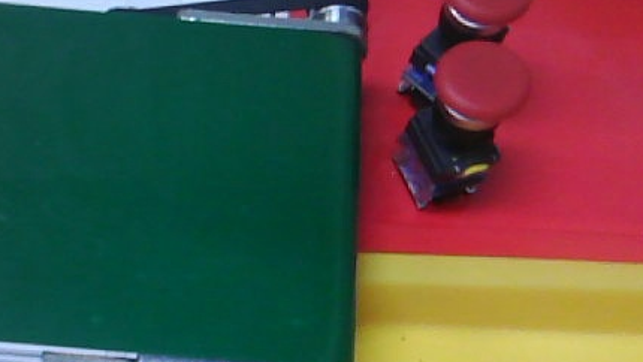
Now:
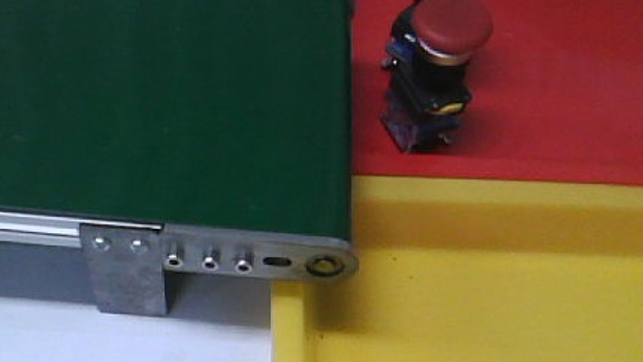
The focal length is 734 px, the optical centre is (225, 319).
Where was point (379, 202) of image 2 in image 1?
[386, 285]
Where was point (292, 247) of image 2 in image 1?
out of view
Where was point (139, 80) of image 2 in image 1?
[114, 159]
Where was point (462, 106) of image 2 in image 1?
[489, 166]
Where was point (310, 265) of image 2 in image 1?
out of view
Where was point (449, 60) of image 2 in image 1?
[474, 125]
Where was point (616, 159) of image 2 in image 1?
out of view
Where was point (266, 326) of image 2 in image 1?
out of view
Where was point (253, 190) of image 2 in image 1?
[242, 309]
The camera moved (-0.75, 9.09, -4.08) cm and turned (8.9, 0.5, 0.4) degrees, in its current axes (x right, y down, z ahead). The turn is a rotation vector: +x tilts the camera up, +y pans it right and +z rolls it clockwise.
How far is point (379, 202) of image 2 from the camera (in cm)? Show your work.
Same point in image 1: (386, 285)
Lens distortion: small
With the camera's turn undone = (386, 285) rotated by (-8.9, -0.5, -0.4) degrees = (380, 398)
Shift in y = 398 − 202 = 196 px
Pixels from centre = 398 − 319 = 79 px
Depth = (focal length × move down − pixels from centre × move ahead) / shift = (734 × 9.09 − 79 × (-4.08)) / 196 = (6672.06 − (-322.32)) / 196 = 6994.38 / 196 = 35.7 cm
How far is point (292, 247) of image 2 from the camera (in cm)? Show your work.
Same point in image 1: out of view, so can't triangulate
Depth ≈ 29.5 cm
